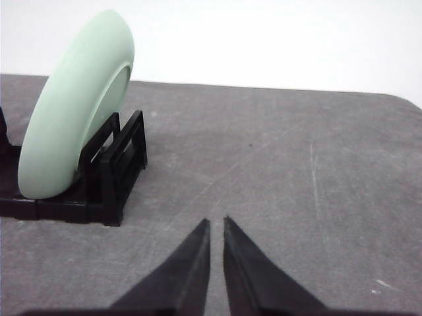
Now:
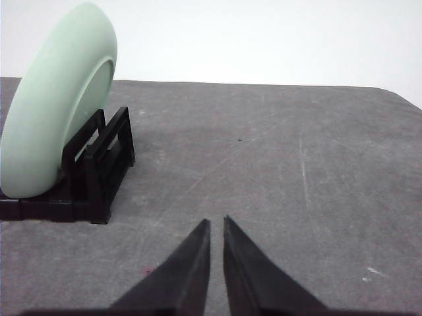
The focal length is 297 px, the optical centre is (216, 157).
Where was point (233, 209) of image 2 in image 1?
[243, 215]
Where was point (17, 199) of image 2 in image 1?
[33, 200]
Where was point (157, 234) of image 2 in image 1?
[169, 238]
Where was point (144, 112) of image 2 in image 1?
[156, 114]
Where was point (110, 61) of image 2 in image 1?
[128, 66]
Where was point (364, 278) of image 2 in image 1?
[373, 291]
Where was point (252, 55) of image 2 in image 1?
[264, 59]
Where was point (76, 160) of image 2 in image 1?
[91, 162]
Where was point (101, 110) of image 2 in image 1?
[117, 114]
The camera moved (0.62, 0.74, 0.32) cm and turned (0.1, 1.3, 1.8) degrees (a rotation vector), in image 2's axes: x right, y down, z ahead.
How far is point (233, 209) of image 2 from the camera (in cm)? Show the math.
In image 1: (243, 215)
Lens distortion: small
Corrected for the turn = (243, 215) rotated by (-0.1, -1.3, -1.8) degrees = (238, 215)
Parallax in y = 215 - 209 = 6 px, too small to triangulate
Estimated depth: about 32.2 cm
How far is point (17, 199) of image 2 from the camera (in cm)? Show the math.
In image 1: (33, 200)
Lens distortion: small
Corrected for the turn = (33, 200) rotated by (-0.1, -1.3, -1.8) degrees = (25, 207)
Parallax in x = 25 - 17 = 8 px, too small to triangulate
Estimated depth: about 28.5 cm
